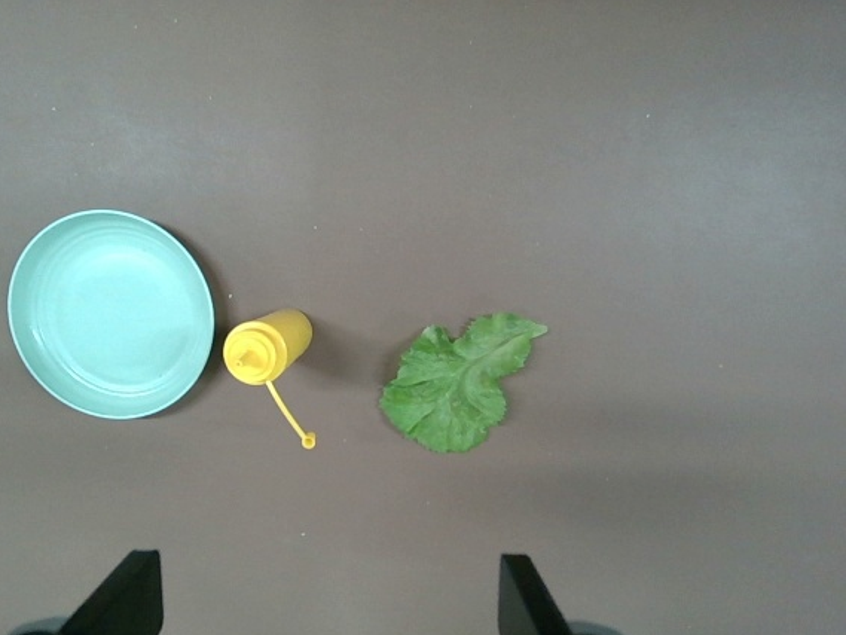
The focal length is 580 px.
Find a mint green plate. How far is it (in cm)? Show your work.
Pixel: (110, 311)
Opposite edges: (34, 238), (186, 390)
Span in the image = √((186 - 34)² + (390 - 238)²) = 215 px
Physical span ≈ 19.7 cm
Distance = focal length · physical span / span in the image = 580 · 19.7 / 215 = 53.1 cm
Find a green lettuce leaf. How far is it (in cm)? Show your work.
Pixel: (445, 399)
Opposite edges: (422, 445), (487, 315)
Span in the image = √((487 - 422)² + (445 - 315)²) = 145 px
Physical span ≈ 14.3 cm
Distance = focal length · physical span / span in the image = 580 · 14.3 / 145 = 57.2 cm
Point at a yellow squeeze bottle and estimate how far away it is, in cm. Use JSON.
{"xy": [266, 344], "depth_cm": 41.1}
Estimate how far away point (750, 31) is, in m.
0.497
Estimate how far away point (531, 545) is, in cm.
59.1
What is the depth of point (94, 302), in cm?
55.8
